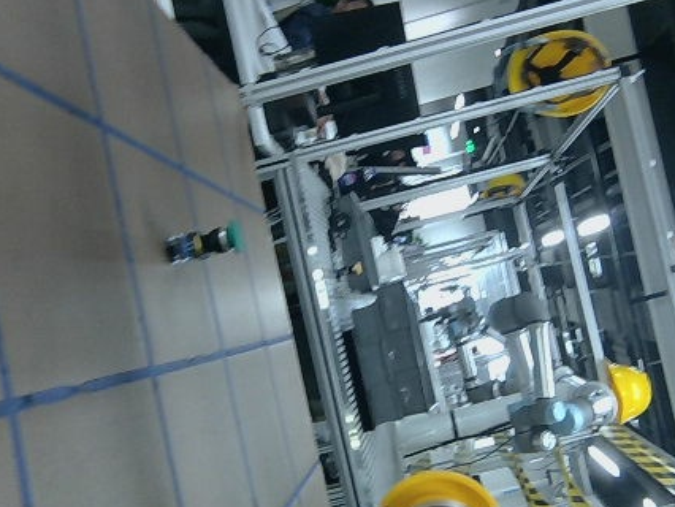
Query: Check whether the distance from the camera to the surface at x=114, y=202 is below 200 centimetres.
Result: yes
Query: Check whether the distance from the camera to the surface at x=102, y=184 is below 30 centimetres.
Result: no
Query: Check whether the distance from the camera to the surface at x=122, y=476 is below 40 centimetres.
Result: no
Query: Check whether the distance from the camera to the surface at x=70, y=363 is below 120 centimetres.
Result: yes
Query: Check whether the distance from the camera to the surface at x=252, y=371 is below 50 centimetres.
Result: no
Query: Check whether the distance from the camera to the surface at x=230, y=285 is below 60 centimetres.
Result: no
